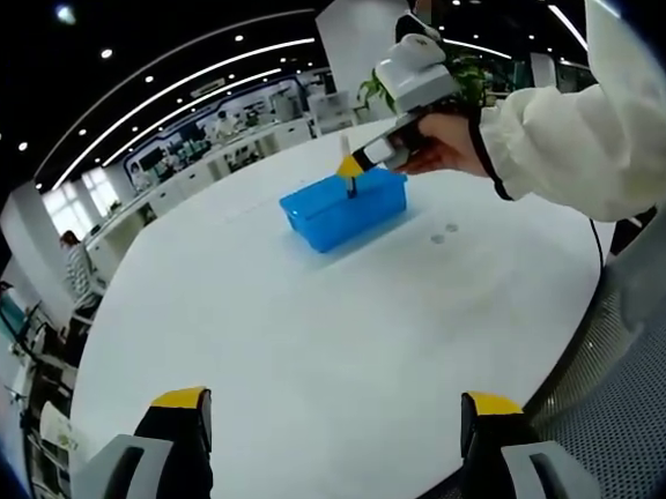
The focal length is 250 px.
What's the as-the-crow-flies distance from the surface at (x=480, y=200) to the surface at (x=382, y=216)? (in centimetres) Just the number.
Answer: 16.8
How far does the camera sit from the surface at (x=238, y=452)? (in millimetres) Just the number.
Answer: 140
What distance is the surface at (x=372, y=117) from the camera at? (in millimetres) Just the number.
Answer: 2640
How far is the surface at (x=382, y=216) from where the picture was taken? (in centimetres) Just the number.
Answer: 34.5
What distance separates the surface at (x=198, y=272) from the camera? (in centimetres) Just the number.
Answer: 38.8
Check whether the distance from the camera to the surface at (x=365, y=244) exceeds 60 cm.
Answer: Nope.
